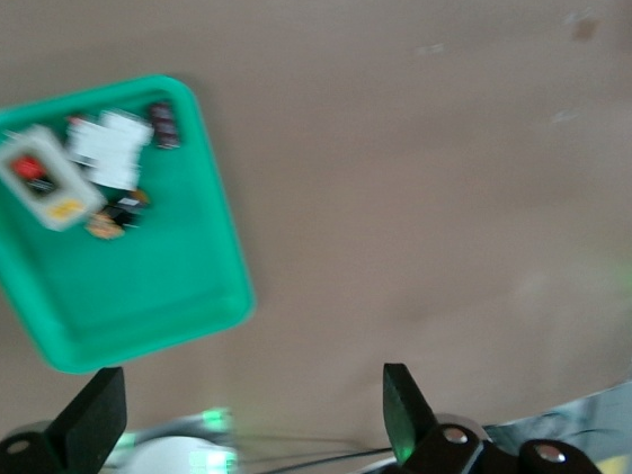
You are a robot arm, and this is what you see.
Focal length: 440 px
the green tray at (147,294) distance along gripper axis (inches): 15.6
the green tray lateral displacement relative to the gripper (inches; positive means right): -6.6
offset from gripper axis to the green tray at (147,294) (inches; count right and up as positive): [-6.6, -3.3]
